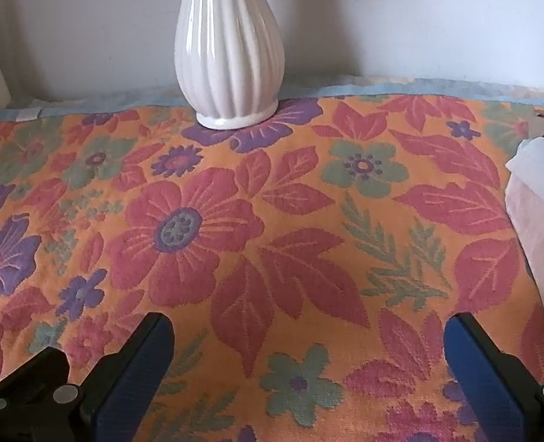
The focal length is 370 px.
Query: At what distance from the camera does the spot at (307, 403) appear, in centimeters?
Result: 13.4
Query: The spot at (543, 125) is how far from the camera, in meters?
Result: 0.218
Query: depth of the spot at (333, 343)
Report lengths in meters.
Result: 0.152
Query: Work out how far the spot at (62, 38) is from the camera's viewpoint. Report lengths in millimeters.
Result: 376
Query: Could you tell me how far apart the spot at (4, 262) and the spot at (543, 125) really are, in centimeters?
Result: 41.5
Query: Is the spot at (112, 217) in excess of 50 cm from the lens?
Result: No
